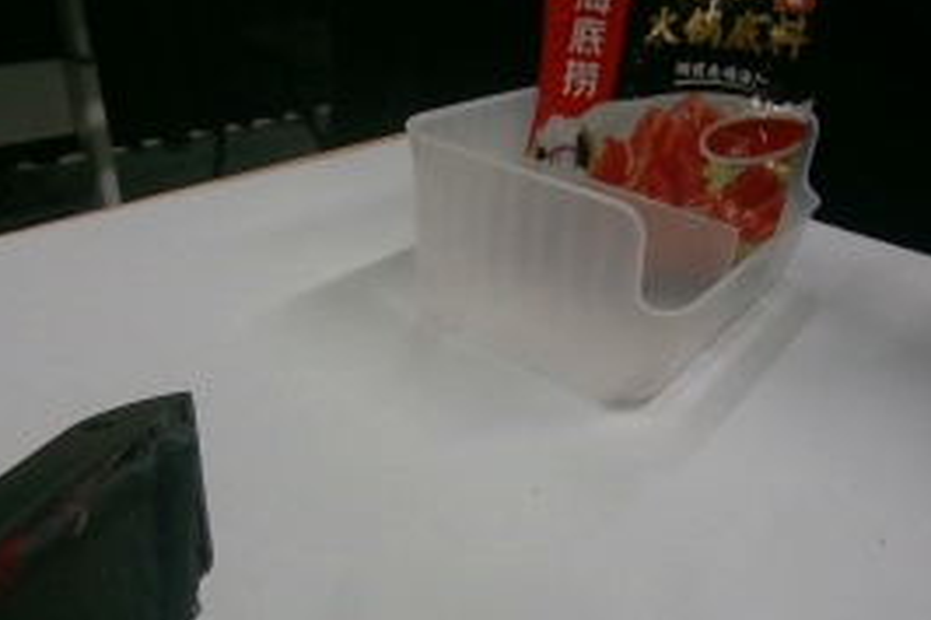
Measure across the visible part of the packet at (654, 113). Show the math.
Real span ≈ 13.6 cm
Edges: (538, 107), (807, 122)
Span in the image = √((807 - 538)² + (122 - 107)²) = 269 px
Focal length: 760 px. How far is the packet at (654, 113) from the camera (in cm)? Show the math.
Distance from the camera = focal length × real span / span in the image = 760 × 13.6 / 269 = 38.4 cm
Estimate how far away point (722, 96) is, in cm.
37.8
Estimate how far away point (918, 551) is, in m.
0.280
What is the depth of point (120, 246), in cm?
40.6
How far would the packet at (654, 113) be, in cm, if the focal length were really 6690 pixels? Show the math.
Distance from the camera = focal length × real span / span in the image = 6690 × 13.6 / 269 = 338.2 cm
